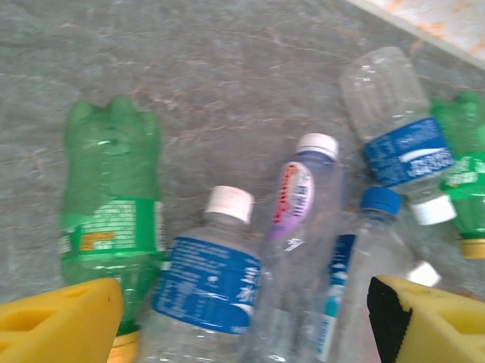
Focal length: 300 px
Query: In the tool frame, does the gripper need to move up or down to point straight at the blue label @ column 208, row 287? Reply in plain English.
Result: In the gripper's own frame, pointing straight at the blue label @ column 208, row 287 requires the gripper to move down.
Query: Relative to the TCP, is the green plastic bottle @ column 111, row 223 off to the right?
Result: No.
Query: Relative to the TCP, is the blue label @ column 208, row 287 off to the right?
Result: No.
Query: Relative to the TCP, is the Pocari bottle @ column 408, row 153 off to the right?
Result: Yes.
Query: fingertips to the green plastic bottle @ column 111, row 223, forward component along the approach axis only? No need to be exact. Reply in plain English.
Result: The axial distance from the jaws to the green plastic bottle @ column 111, row 223 is 67mm.
